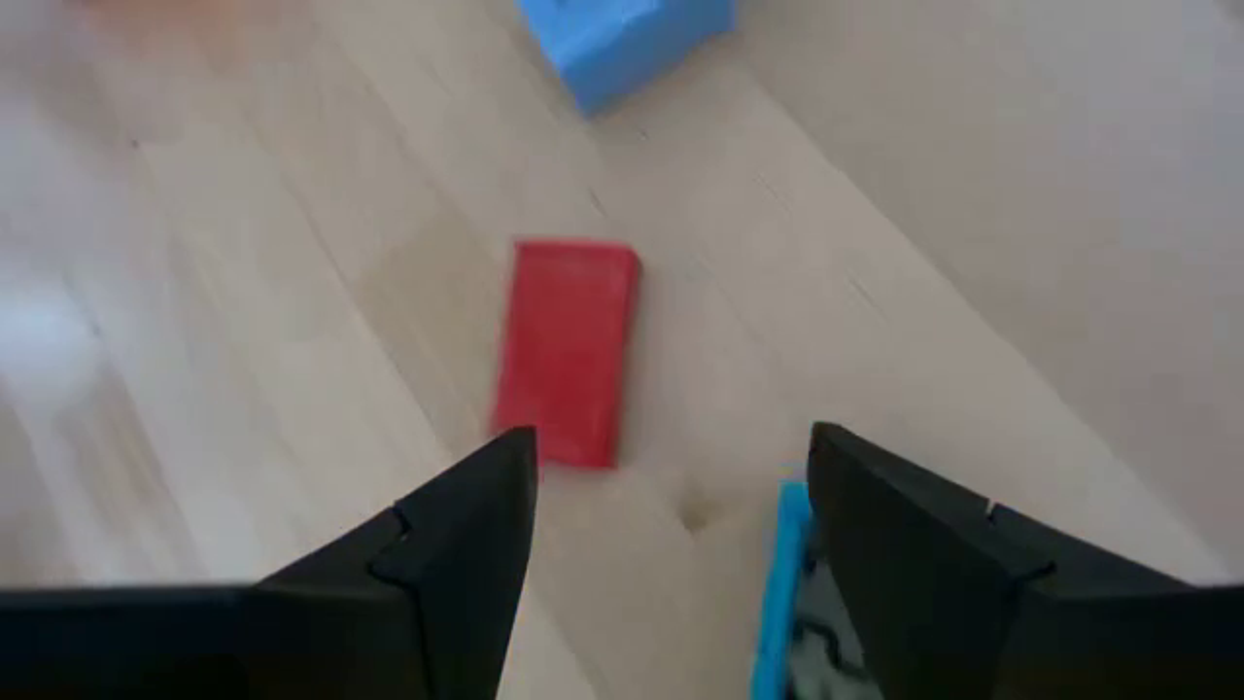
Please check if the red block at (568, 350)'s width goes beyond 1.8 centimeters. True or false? true
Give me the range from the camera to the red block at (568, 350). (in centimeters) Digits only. 17.1
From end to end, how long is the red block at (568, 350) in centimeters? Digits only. 6.1
